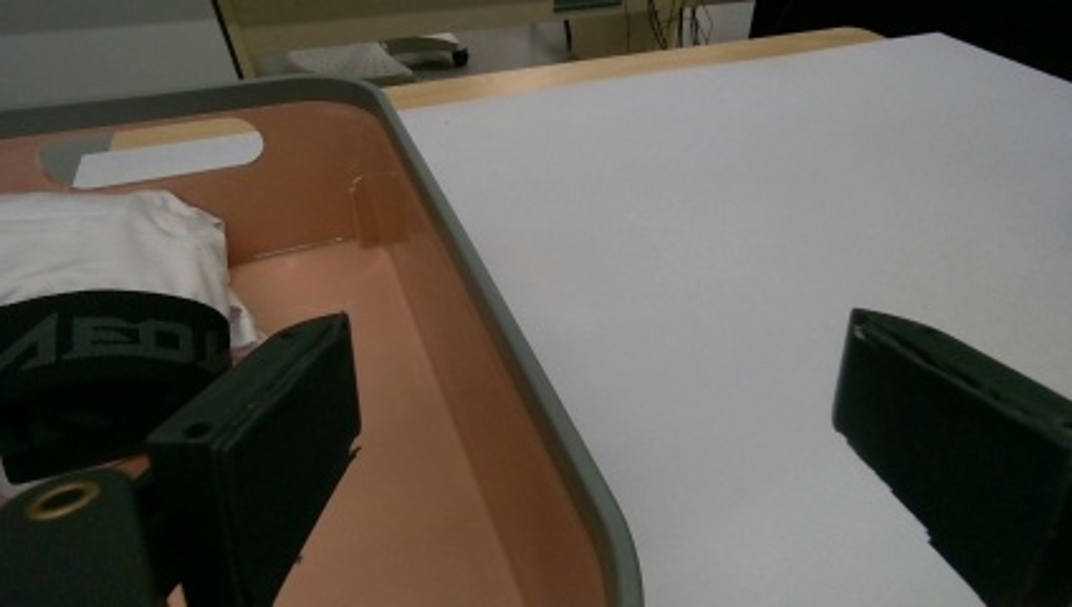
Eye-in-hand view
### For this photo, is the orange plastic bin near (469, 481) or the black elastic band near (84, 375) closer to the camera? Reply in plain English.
Between the orange plastic bin near (469, 481) and the black elastic band near (84, 375), the one more in the foreground is the black elastic band.

